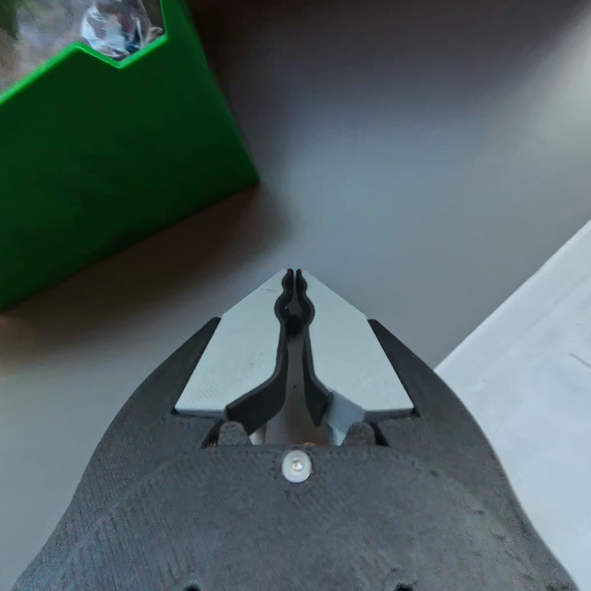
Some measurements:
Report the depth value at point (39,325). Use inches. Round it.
8 inches
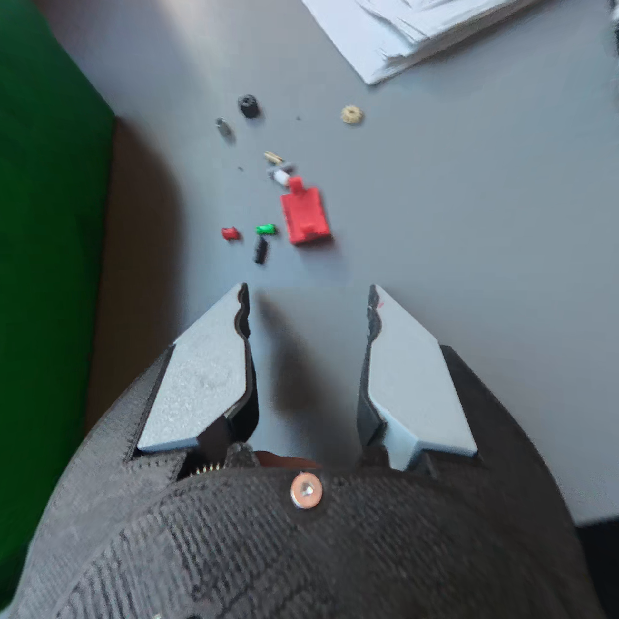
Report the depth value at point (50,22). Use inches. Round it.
9 inches
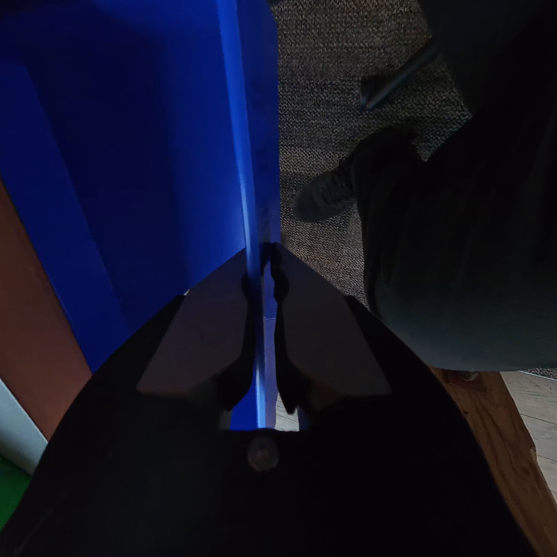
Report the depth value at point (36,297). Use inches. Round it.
4 inches
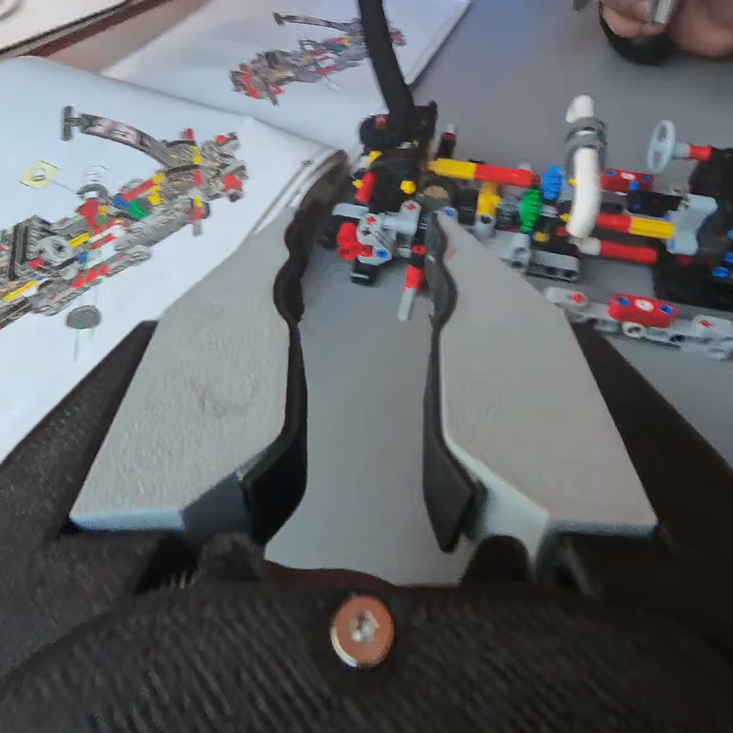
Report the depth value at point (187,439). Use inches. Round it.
3 inches
